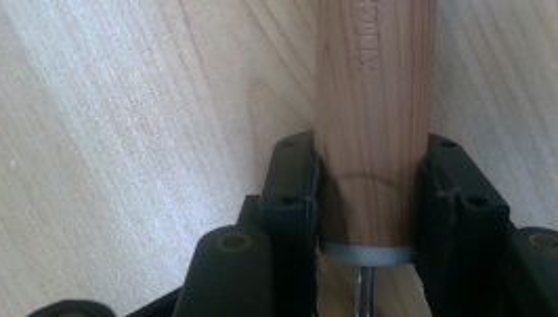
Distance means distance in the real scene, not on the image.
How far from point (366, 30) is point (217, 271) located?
4.7cm

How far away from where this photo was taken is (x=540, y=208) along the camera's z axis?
117 mm

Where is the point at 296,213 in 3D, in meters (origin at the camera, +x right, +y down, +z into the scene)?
(0.003, 0.009, 0.074)

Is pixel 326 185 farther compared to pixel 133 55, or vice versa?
pixel 133 55

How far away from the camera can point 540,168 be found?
0.382ft

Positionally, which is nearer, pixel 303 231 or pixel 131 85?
pixel 303 231

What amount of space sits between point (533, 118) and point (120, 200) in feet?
0.360

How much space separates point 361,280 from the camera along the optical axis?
3.55 inches

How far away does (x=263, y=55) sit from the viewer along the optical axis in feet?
0.380

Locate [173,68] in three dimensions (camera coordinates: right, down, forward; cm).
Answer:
(-2.6, -2.3, 11.7)

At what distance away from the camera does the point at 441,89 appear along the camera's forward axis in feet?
0.379

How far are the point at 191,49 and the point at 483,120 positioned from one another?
0.254 feet

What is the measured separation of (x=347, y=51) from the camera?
80 millimetres

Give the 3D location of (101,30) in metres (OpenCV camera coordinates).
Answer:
(-0.044, -0.032, 0.116)

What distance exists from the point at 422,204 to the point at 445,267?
15mm

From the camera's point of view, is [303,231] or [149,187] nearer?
[303,231]

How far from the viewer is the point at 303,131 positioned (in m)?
0.118

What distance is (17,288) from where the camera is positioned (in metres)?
0.123

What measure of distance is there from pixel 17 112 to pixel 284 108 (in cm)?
6.6

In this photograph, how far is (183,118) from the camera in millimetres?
118
